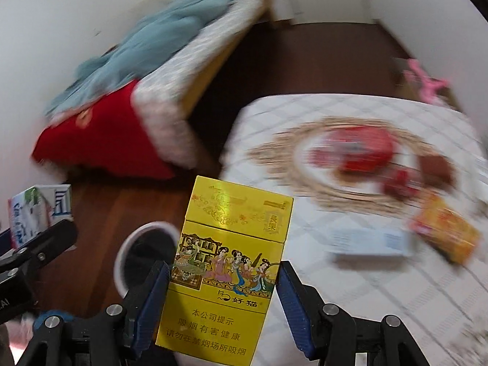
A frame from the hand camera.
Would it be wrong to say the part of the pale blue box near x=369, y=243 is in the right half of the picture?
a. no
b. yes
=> a
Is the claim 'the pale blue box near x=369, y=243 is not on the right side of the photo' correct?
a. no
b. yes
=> a
